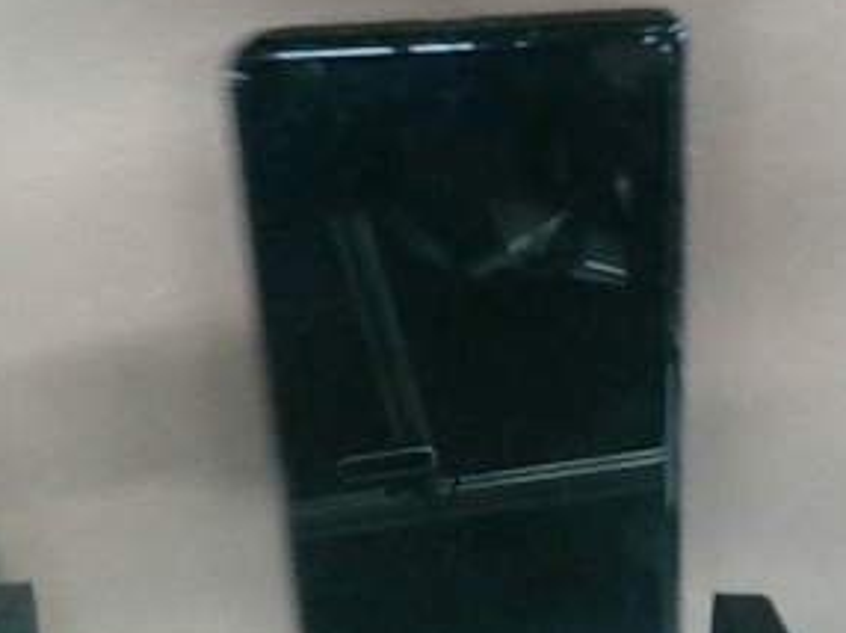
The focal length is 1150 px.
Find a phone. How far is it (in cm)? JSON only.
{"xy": [459, 388], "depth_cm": 18.5}
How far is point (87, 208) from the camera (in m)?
0.194
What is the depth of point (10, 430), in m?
0.210
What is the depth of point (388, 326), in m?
0.181
